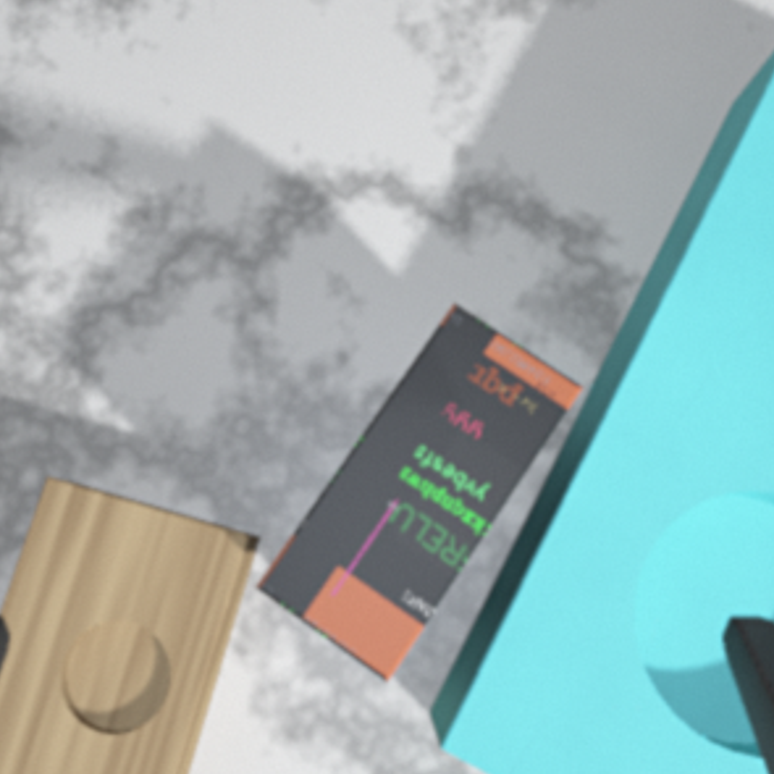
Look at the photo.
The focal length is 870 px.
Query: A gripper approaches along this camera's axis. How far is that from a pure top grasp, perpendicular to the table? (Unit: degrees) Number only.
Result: 11
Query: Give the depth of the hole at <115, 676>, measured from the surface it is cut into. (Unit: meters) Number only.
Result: 0.004
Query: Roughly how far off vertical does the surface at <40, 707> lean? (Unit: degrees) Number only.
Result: 90
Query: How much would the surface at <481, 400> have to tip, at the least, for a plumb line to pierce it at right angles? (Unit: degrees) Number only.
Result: 0
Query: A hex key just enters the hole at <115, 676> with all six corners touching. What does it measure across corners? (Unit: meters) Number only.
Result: 0.024
